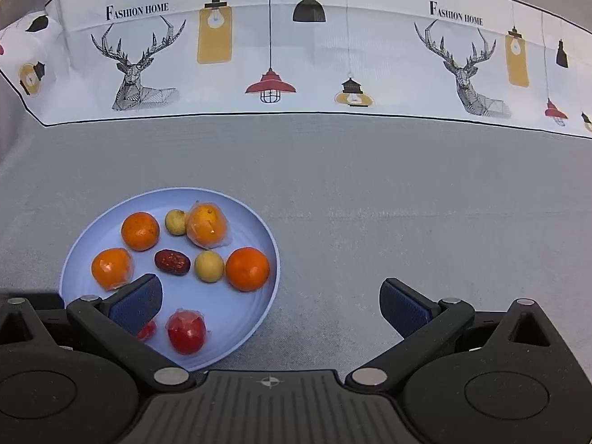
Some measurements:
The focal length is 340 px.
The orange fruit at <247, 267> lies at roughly 26 cm from the camera.
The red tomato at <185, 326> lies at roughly 23 cm from the camera.
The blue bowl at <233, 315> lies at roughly 26 cm from the camera.
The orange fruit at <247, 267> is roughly 4 cm across.
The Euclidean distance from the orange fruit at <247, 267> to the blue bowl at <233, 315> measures 4 cm.
